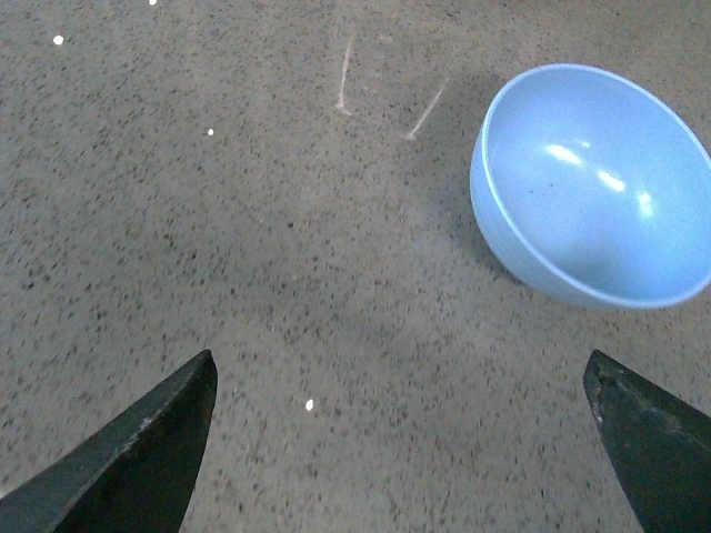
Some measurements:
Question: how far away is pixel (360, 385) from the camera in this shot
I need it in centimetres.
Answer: ~21.0 cm

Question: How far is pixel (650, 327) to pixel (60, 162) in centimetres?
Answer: ~33.2 cm

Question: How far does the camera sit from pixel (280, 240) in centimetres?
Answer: ~22.7 cm

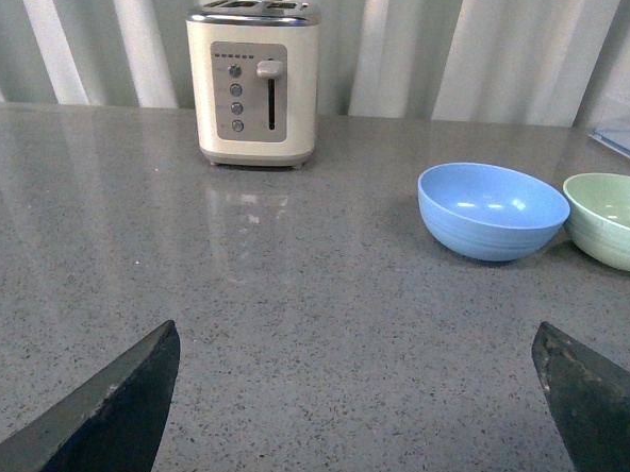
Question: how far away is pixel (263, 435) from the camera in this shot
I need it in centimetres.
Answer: ~23.7 cm

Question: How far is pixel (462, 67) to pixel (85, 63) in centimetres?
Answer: ~66.2 cm

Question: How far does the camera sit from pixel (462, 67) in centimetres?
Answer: ~74.1 cm

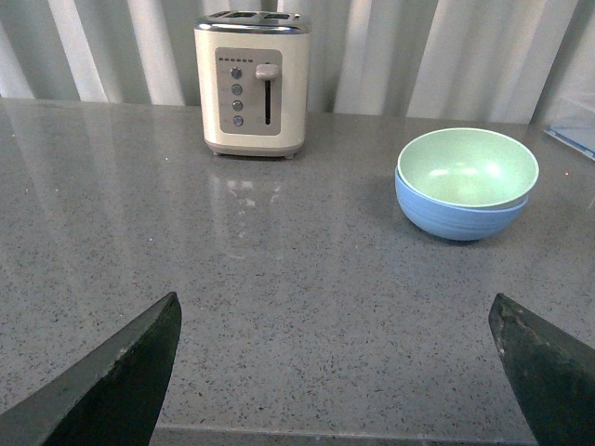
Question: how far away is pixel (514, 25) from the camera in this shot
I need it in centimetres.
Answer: ~69.6 cm

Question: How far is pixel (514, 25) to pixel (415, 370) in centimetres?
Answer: ~73.0 cm

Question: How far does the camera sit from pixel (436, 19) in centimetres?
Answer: ~67.6 cm

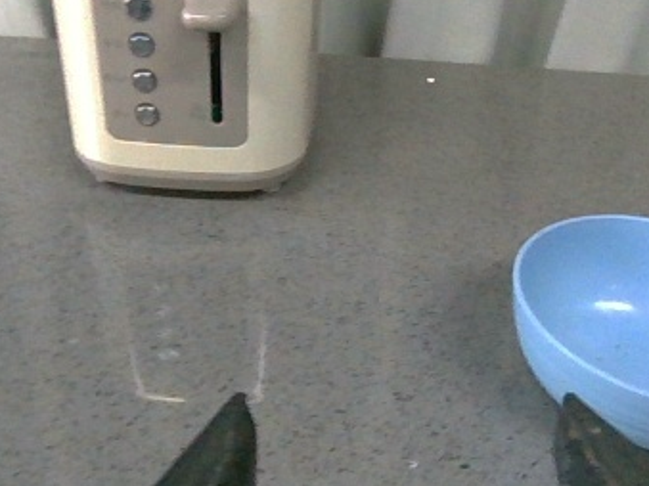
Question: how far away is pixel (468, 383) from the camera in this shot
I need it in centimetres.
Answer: ~36.1 cm

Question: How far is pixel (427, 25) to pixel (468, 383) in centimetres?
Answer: ~43.0 cm

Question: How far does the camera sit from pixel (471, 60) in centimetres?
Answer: ~71.9 cm

